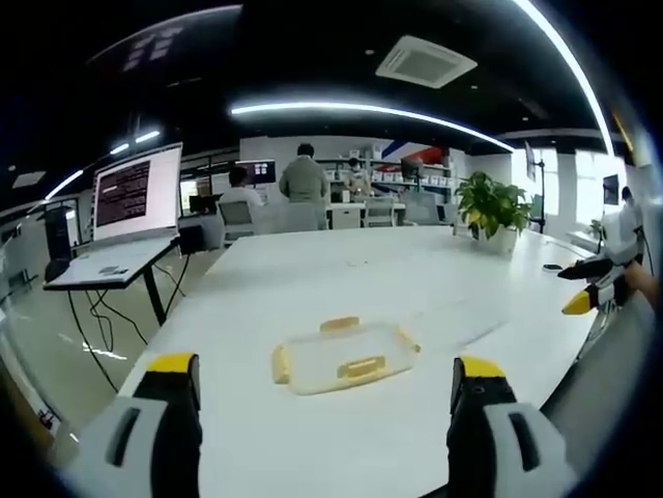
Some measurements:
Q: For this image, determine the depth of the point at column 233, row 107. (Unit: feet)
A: 10.7 ft
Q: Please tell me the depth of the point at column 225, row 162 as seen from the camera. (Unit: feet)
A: 15.6 ft
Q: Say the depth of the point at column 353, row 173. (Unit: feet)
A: 14.8 ft
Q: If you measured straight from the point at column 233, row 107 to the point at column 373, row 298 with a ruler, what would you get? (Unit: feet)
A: 15.0 ft
